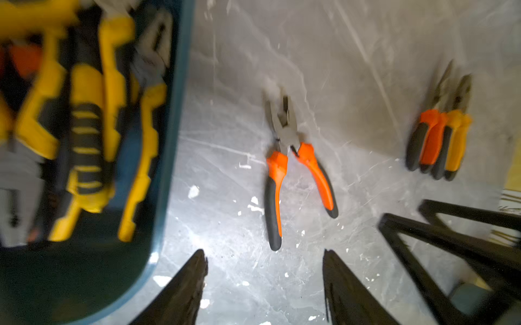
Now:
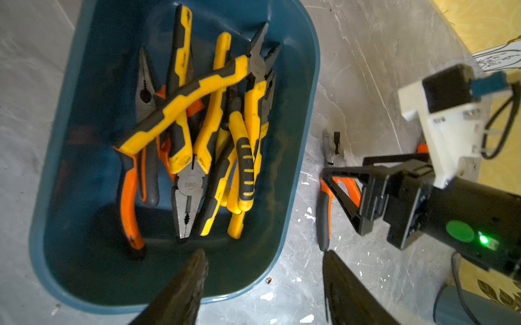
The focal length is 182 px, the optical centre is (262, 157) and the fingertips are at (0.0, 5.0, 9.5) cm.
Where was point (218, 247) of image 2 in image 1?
[102, 251]
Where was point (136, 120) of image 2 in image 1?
out of view
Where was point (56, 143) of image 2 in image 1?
out of view
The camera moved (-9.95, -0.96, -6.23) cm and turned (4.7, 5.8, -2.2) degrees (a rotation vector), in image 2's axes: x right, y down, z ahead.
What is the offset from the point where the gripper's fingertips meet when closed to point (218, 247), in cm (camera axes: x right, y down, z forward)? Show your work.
In image 1: (102, 251)
Lens distortion: small
Corrected for the turn = (102, 251) rotated by (-4.7, -5.8, 2.2) degrees = (52, 275)
Parallax in x = 52 - 218 = -166 px
Pixels from centre = 52 - 262 = -210 px
Depth = (focal length · move right - pixels from centre · move ahead) / parallax = (182 · (-9.95) - (-210) · (-6.23)) / (-166) = (-1810.9 - 1308.3) / (-166) = -3119.2 / (-166) = 18.8 cm
Right of the camera ≈ -4.6 cm
Down from the camera ≈ 8.7 cm
Offset = (right, down, depth) - fingertips = (-4.6, 8.7, 18.8) - (0.0, 5.0, 9.5) = (-4.6, 3.7, 9.3) cm
Would the fingertips close on that exact spot? no
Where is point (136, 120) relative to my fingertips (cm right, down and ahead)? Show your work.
In image 1: out of view, so can't triangulate
Estimated depth ≈ 15.3 cm
Right of the camera ≈ -10.6 cm
Down from the camera ≈ -2.9 cm
Offset = (right, down, depth) - fingertips = (-10.6, -2.9, 15.3) - (0.0, 5.0, 9.5) = (-10.6, -7.9, 5.8) cm
Would the fingertips close on that exact spot? no
